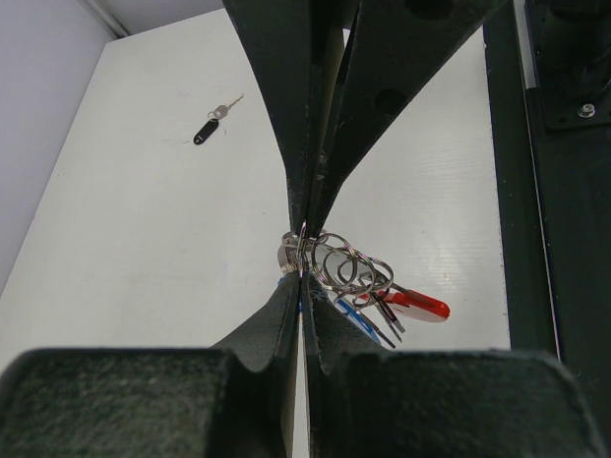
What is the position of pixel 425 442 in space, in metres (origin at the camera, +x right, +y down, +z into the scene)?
(0.009, 0.017, 0.029)

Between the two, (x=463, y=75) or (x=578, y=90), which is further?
(x=463, y=75)

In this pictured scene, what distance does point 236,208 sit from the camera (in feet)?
1.620

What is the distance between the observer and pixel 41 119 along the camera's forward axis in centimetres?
66.5

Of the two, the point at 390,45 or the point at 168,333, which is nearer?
the point at 390,45

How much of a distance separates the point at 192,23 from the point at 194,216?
0.413 meters

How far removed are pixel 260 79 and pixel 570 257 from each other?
345 mm

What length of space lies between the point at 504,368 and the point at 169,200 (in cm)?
55.3

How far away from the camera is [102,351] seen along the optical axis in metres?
0.034

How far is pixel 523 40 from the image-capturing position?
0.446 meters

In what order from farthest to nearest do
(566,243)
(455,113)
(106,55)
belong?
(106,55), (455,113), (566,243)

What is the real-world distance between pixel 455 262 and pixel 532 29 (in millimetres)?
289

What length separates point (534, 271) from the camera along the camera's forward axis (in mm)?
344

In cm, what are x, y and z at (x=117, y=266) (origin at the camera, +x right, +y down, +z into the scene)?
(-25.9, 5.2, 52.6)

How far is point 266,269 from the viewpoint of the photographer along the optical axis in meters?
0.442

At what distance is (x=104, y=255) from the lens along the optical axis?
54.5 centimetres

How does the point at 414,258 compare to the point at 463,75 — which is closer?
the point at 414,258

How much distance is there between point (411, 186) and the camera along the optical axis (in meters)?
0.421

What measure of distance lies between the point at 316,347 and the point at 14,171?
730 mm

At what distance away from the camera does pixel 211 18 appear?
0.691 metres

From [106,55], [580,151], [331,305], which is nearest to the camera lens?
[331,305]

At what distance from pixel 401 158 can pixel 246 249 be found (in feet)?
0.686

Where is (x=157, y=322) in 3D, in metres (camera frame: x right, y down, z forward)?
(-0.180, 0.114, 0.465)
